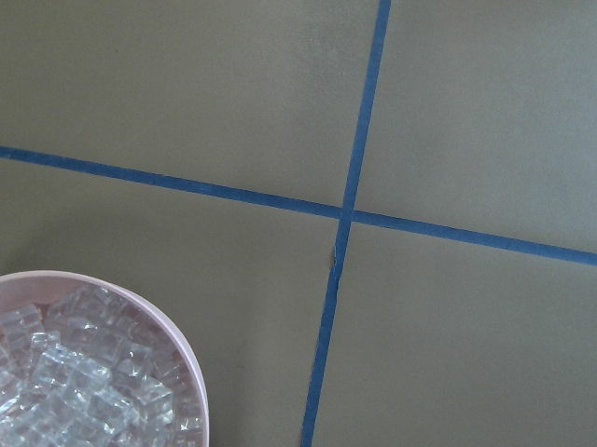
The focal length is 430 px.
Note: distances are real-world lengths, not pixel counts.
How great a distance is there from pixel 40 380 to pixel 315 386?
0.665 feet

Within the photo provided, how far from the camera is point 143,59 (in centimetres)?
37.1

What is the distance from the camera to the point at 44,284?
28.4cm

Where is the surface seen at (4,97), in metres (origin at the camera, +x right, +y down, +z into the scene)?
(-0.253, -0.107, 0.367)

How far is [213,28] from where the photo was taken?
1.223 ft

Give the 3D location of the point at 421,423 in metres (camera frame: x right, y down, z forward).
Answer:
(0.100, 0.166, 0.355)

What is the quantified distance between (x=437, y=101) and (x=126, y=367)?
323mm

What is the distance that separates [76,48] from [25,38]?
46 mm

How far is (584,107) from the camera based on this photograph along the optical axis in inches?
14.63

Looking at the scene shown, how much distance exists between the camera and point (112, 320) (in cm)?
30.0

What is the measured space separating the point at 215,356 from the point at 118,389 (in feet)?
0.267

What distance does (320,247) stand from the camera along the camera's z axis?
362 millimetres

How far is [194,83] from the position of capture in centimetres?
37.0

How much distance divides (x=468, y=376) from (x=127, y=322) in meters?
0.273

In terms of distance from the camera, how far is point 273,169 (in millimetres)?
366

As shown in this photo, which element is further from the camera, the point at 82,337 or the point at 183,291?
the point at 183,291

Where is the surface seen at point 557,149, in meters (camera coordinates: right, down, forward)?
(0.221, -0.062, 0.369)

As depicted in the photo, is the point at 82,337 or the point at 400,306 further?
the point at 400,306

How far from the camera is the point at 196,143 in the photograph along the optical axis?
36.6 cm

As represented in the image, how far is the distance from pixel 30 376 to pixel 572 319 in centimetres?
42.3

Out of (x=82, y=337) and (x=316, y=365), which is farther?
(x=316, y=365)
